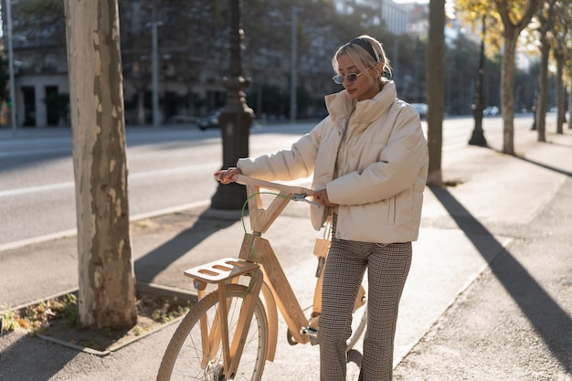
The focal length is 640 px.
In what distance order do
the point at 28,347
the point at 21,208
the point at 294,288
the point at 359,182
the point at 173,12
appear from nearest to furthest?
the point at 359,182, the point at 28,347, the point at 294,288, the point at 21,208, the point at 173,12

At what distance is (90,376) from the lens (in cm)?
371

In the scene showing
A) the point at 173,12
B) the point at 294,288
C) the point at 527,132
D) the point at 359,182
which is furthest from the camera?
the point at 173,12

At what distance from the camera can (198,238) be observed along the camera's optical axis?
758cm

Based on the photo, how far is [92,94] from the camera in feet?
14.0

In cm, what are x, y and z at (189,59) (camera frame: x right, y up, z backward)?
(-777, 1054, -5153)

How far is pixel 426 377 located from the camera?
3.69 meters

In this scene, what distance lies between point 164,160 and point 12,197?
6.99 m

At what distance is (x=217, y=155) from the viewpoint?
19.3m

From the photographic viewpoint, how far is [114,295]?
446 cm

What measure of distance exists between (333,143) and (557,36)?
24.7m

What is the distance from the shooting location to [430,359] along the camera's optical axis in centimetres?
395

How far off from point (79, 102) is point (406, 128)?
2.42 meters

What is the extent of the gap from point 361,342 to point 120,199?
1932 millimetres

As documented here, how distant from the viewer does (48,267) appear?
6.16 metres

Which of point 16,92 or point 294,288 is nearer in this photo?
point 294,288

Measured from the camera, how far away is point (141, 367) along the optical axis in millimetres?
3861

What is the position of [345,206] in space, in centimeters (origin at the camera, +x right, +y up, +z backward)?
(28, -8, -294)

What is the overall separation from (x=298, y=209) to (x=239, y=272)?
6.52m

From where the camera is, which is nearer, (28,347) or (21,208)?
(28,347)

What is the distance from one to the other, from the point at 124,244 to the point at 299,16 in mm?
67806

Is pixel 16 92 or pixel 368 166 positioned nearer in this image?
pixel 368 166

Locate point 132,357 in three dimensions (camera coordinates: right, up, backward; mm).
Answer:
(-955, -1043, -3988)
